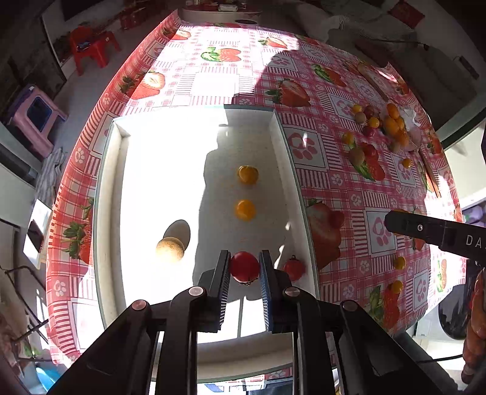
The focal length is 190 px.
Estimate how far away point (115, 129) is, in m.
0.177
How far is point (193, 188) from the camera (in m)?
0.197
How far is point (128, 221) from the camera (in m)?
0.174
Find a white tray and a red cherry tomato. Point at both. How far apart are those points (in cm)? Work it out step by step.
White tray: at (171, 163), depth ≈ 20.1 cm
Red cherry tomato: at (243, 265), depth ≈ 11.2 cm
Difference across the image ≈ 12.1 cm
Depth difference = 20.1 - 11.2 = 8.9 cm
Total distance = √(difference across the image² + depth difference²) = √(12.1² + 8.9²) = 15.0 cm
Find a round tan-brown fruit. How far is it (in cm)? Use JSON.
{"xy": [169, 250], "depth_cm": 15.6}
